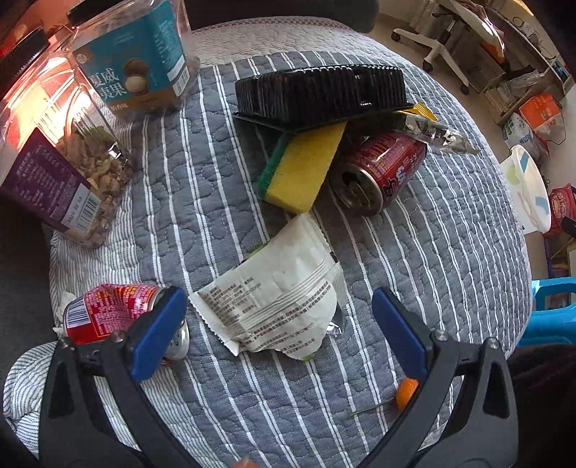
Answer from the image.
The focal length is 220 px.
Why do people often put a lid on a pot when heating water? A lid keeps the heat in, so the water boils faster.
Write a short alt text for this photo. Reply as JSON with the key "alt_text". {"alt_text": "A gripper above a grey quilted cloth scattered with household items and litter"}
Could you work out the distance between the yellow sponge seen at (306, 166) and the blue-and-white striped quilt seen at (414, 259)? Approx. 0.135 m
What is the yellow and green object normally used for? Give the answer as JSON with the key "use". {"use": "scrubbing and washing dishes or surfaces"}
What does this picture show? It shows a table covered with a striped grey quilted cloth, with drink cans, a sponge, a black plastic tray, a crumpled wrapper and clear plastic jars on it, seen from above a gripper.
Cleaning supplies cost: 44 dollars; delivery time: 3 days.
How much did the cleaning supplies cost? 44 dollars
